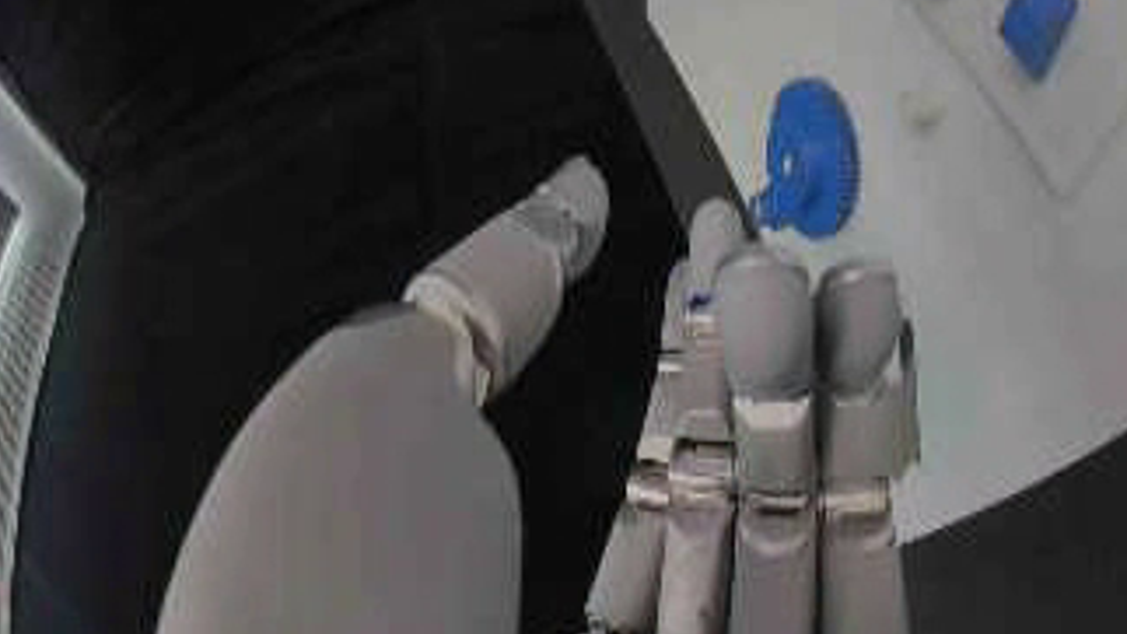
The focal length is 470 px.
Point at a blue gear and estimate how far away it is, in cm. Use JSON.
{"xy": [817, 162], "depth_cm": 18.1}
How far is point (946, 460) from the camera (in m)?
0.154
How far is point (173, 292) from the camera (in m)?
0.953
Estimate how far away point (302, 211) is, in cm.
95.8
